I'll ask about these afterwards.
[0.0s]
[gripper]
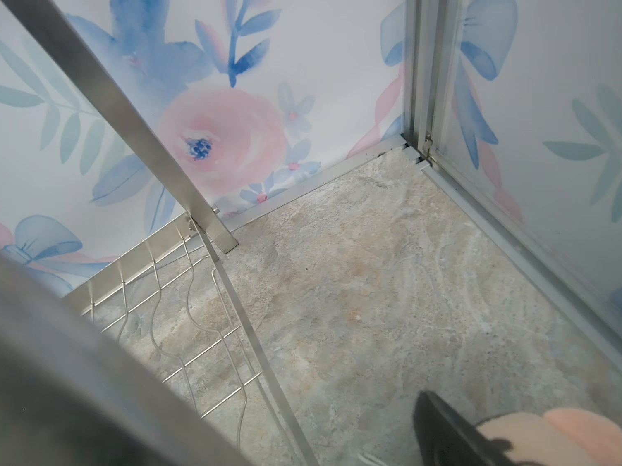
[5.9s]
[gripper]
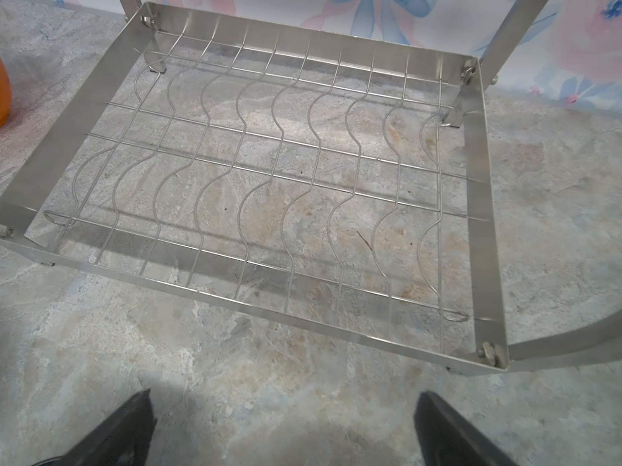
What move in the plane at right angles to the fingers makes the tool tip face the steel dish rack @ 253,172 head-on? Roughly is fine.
31 mm left and 20 mm up should do it.
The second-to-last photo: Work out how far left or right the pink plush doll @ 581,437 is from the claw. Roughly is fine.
131 mm right.
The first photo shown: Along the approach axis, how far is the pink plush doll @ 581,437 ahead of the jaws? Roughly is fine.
About 11 mm along the axis.
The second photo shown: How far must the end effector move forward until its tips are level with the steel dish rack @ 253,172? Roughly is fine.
Approx. 245 mm.
